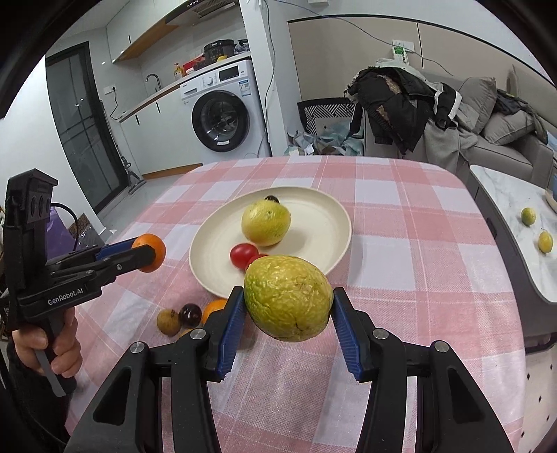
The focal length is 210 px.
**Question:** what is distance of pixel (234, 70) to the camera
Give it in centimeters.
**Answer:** about 98.9 centimeters

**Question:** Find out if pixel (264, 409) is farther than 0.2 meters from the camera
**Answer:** no

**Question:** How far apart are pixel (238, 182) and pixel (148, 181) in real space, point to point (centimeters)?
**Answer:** about 231.5 centimeters

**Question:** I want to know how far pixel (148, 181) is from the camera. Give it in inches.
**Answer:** about 80.4 inches

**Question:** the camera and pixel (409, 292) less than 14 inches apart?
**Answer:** yes

